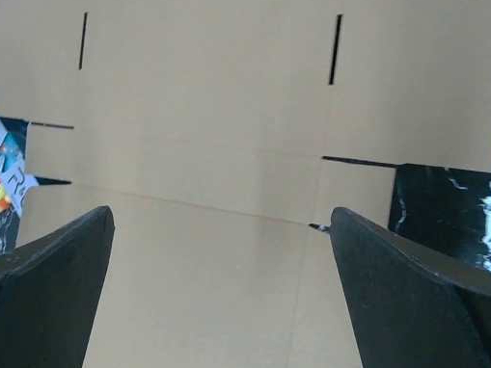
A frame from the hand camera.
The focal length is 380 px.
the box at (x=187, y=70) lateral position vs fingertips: 33 mm left
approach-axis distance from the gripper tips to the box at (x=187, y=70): 220 mm
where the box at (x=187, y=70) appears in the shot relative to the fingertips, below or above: above
